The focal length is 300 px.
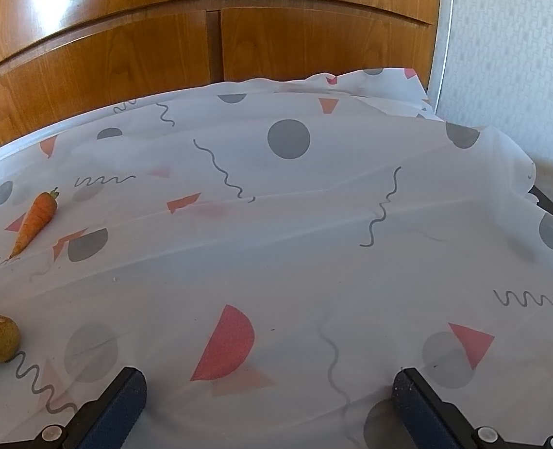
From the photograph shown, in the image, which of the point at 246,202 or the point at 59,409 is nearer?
the point at 59,409

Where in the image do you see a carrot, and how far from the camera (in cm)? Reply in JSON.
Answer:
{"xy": [35, 223], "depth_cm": 17.8}

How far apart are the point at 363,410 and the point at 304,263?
0.08 meters

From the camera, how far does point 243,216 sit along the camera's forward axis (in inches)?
7.20

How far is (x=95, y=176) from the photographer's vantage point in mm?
242

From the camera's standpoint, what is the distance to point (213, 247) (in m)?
0.16

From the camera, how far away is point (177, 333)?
118 mm

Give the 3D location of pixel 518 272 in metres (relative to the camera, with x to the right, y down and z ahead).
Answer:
(0.165, 0.023, 0.152)

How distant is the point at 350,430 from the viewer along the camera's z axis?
8.6 cm

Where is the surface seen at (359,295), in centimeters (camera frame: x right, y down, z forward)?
(4.0, 3.3, 13.7)

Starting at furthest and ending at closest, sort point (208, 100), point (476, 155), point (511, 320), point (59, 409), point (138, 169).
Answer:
1. point (208, 100)
2. point (138, 169)
3. point (476, 155)
4. point (511, 320)
5. point (59, 409)

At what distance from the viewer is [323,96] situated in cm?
31.8

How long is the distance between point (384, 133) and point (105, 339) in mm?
218

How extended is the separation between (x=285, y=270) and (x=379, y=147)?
0.12m

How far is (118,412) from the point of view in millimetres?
72

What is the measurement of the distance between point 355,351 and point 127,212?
0.17 m

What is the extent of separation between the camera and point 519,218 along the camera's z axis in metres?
0.17

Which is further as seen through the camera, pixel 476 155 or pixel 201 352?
pixel 476 155
